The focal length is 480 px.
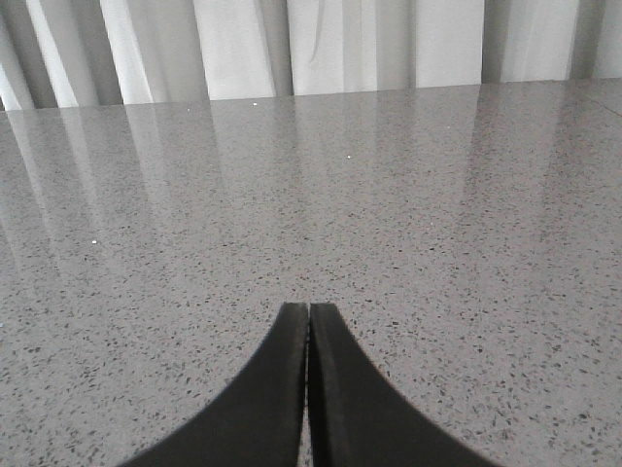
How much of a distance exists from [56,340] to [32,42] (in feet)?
2.070

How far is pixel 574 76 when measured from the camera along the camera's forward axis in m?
0.718

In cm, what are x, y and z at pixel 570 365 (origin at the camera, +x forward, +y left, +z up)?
(22.9, -12.5, -6.8)

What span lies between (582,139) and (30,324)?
1.658 feet

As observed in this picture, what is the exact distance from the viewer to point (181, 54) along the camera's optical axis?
728mm

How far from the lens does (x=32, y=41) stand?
72.4 cm

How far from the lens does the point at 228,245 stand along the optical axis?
345mm

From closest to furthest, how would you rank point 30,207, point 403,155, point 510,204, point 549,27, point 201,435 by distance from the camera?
point 201,435, point 510,204, point 30,207, point 403,155, point 549,27

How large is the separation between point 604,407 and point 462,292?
0.299ft

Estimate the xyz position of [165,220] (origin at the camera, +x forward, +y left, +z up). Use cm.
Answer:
(38.7, 11.5, 0.1)

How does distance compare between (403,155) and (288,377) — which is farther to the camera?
(403,155)

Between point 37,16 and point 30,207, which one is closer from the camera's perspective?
point 30,207

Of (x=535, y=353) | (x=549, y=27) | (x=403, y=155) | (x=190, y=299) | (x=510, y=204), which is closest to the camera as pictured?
(x=535, y=353)

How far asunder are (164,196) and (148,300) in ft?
0.515

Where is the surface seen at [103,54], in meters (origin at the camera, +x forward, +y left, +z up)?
(0.730, 0.309, 0.252)

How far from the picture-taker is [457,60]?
2.297ft

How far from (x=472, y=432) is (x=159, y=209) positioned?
11.77 inches

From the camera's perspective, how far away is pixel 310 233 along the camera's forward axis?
0.354m

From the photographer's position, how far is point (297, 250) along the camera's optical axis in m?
0.333

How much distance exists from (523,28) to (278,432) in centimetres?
75.5

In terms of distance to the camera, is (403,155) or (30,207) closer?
(30,207)

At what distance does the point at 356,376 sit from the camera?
8.0cm

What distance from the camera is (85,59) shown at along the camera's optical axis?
2.412ft
